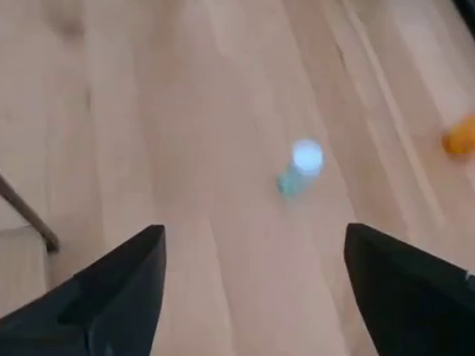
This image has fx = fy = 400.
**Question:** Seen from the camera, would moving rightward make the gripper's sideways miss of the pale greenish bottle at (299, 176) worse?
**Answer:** no

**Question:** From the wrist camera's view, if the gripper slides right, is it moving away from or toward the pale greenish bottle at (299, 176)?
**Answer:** toward

